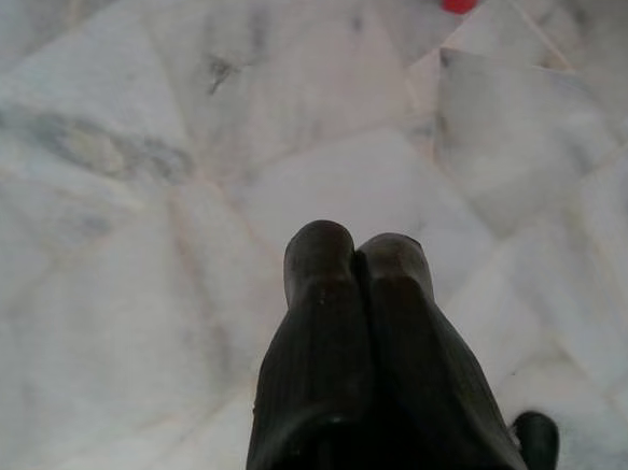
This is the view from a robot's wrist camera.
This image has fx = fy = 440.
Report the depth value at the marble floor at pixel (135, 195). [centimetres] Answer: 65.9 centimetres
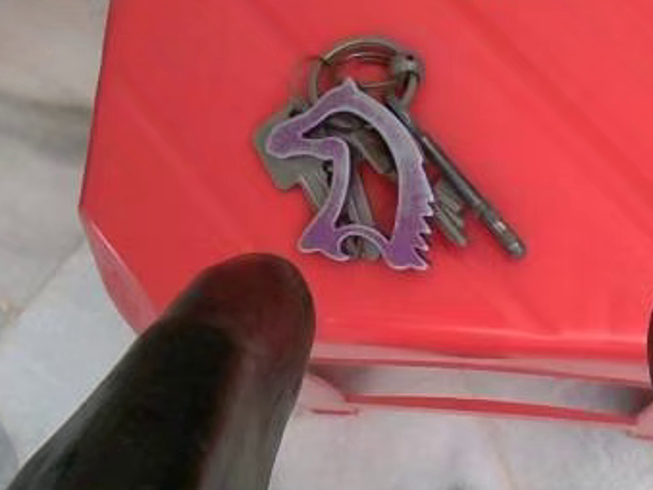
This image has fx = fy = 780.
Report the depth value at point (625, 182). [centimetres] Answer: 22.2 centimetres
